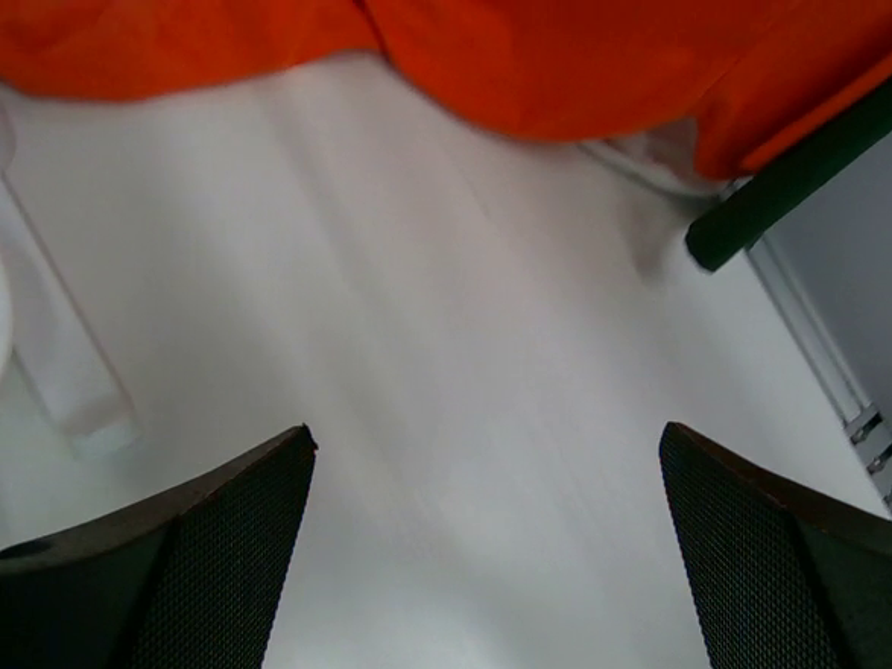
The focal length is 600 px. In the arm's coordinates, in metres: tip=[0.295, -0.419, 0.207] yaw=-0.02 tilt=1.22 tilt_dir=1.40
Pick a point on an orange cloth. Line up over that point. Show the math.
Orange cloth: pixel (532, 61)
Going straight down, the gripper lands at: (349, 505)
Gap right in the picture ~ 0.099 m
Gap up in the picture ~ 0.305 m
Picture right, in the arm's axes = (cos(yaw), sin(yaw)) = (cos(-0.02), sin(-0.02)) = (1.000, -0.020)
Picture up, in the arm's axes = (-sin(yaw), cos(yaw)) = (0.020, 1.000)
Move = gap right * picture right + gap up * picture up = 0.099 * (1.000, -0.020) + 0.305 * (0.020, 1.000) = (0.105, 0.303) m
Goal = tip + move = (0.295, -0.419) + (0.105, 0.303) = (0.400, -0.116) m
Distance to move = sqrt(0.105**2 + 0.303**2) = 0.321 m
Lined up before moving (within 0.02 m)? 0.321 >= 0.02, so no
